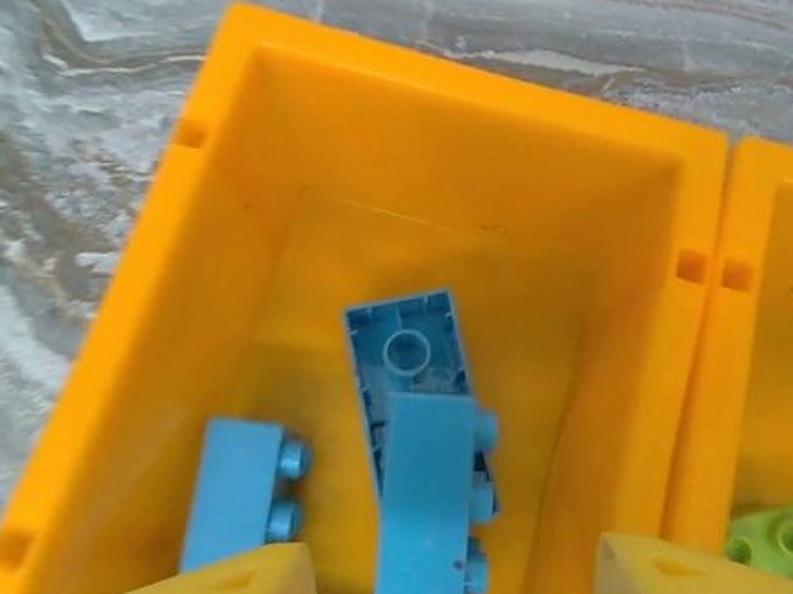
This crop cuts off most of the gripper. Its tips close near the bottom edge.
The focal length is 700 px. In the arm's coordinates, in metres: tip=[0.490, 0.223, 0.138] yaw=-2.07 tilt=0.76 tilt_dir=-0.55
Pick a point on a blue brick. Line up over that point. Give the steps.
Blue brick: pixel (423, 521)
Spot straight below the gripper: (440, 558)
Gap right in the image ≈ -0.004 m
Gap up in the image ≈ 0.007 m
Image right, in the arm's axes = (cos(yaw), sin(yaw)) = (cos(-2.07), sin(-2.07)) = (-0.479, -0.878)
Image up, in the arm's axes = (-sin(yaw), cos(yaw)) = (0.878, -0.479)
Move = gap right · image right + gap up · image up = -0.004 · (-0.479, -0.878) + 0.007 · (0.878, -0.479) = (0.008, 0.000) m
New position = tip + move = (0.490, 0.223) + (0.008, 0.000) = (0.498, 0.223) m
Distance to move = √(0.008² + 0.000²) = 0.008 m
Lined up already (within 0.02 m)? 0.008 < 0.02, so yes
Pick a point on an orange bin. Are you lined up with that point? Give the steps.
Orange bin: pixel (409, 72)
Spot straight below the gripper: (440, 558)
Gap right in the image ≈ -0.007 m
Gap up in the image ≈ 0.104 m
Image right, in the arm's axes = (cos(yaw), sin(yaw)) = (cos(-2.07), sin(-2.07)) = (-0.479, -0.878)
Image up, in the arm's axes = (-sin(yaw), cos(yaw)) = (0.878, -0.479)
Move = gap right · image right + gap up · image up = -0.007 · (-0.479, -0.878) + 0.104 · (0.878, -0.479) = (0.095, -0.044) m
New position = tip + move = (0.490, 0.223) + (0.095, -0.044) = (0.585, 0.179) m
Distance to move = √(0.095² + (-0.044)²) = 0.105 m
Lined up (within 0.02 m)? 0.105 ≥ 0.02, so no
